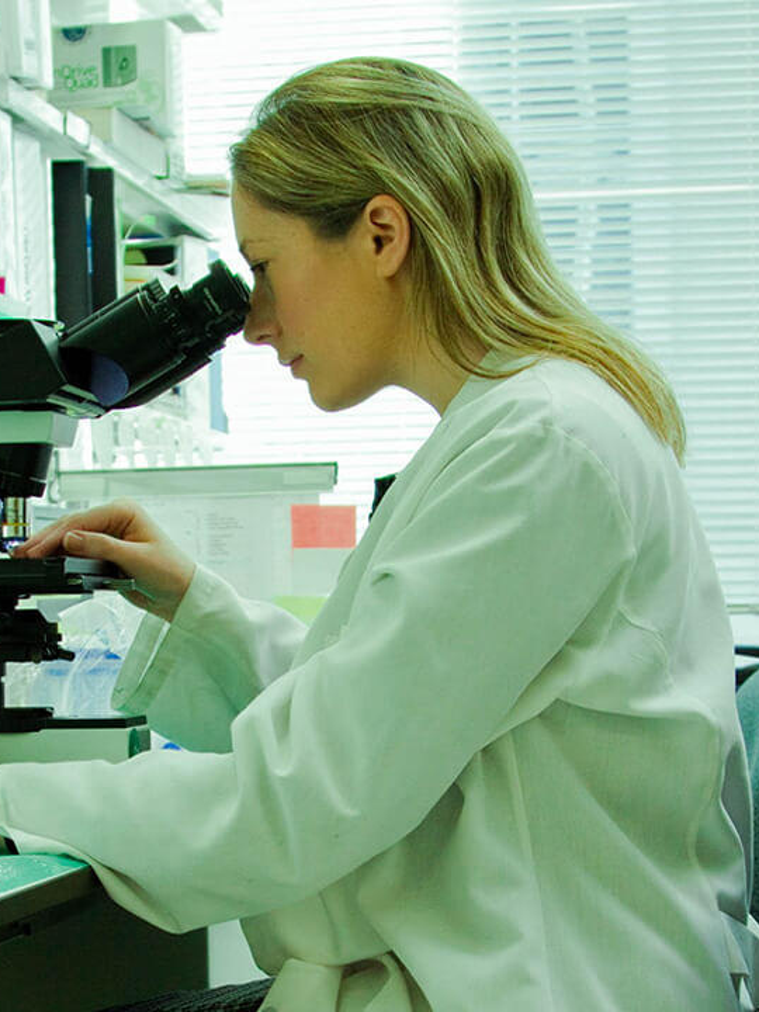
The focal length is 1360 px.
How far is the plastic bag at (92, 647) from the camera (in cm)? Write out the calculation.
Opposite edges: (9, 700), (139, 612)
Physical size ≈ 20.4 cm
Size in pixels = sqrt((139 - 9)^2 + (700 - 612)^2) = 157 px
Depth = focal length * physical size / size in pixels = 1360 * 20.4 / 157 = 176.7 cm
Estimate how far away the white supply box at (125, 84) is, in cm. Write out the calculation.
Opposite edges: (53, 79), (180, 79)
Physical size ≈ 21.8 cm
Size in pixels = 180 - 53 = 127 px
Depth = focal length * physical size / size in pixels = 1360 * 21.8 / 127 = 233.4 cm
